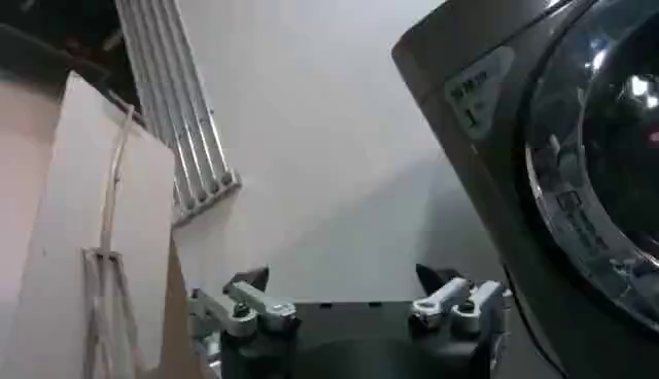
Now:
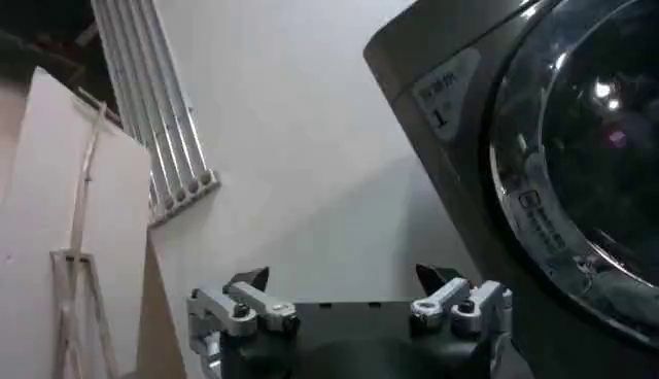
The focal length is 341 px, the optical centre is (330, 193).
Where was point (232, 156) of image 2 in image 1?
[252, 157]
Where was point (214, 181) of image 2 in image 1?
[235, 182]
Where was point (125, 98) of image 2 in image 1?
[148, 100]
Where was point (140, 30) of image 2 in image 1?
[163, 34]
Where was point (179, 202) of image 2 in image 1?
[200, 202]
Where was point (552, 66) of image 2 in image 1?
[589, 65]
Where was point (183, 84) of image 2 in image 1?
[205, 87]
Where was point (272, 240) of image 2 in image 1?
[292, 241]
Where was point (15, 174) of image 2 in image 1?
[51, 174]
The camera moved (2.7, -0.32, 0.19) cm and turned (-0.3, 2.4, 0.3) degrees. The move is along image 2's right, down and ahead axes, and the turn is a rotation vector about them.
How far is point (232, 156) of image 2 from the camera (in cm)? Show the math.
Match in image 1: (252, 157)
Lens distortion: small
Corrected for the turn = (252, 157) rotated by (0.3, -2.4, -0.3) degrees = (237, 155)
Shift in x = 237 - 232 = 5 px, too small to triangulate
Estimated depth ~ 172.0 cm
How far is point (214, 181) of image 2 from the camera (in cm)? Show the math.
Match in image 1: (235, 182)
Lens distortion: small
Corrected for the turn = (235, 182) rotated by (0.3, -2.4, -0.3) degrees = (219, 181)
Shift in x = 219 - 214 = 5 px, too small to triangulate
Estimated depth ~ 172.1 cm
